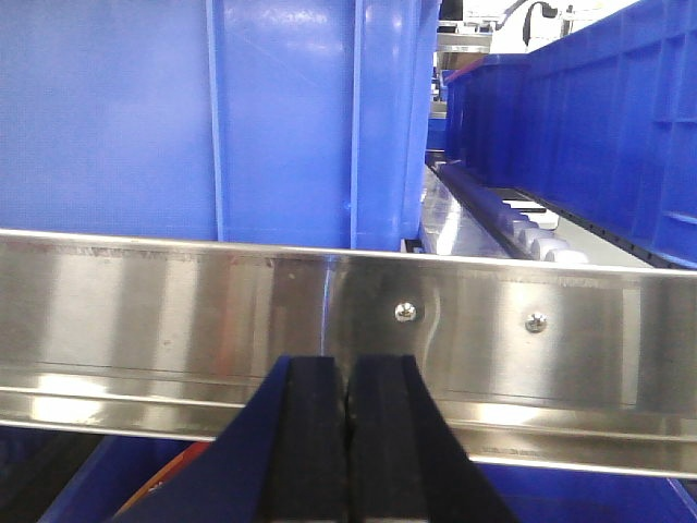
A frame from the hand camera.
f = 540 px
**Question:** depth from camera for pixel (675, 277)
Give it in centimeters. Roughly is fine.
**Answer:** 23

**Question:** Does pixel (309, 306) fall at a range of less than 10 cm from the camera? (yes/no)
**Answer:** No.

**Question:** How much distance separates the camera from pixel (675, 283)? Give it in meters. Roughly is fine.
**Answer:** 0.23

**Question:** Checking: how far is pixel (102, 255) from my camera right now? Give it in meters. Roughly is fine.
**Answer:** 0.26

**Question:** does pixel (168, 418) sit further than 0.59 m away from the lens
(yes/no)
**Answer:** No.

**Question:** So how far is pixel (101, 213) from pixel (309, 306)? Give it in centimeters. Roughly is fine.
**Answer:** 11

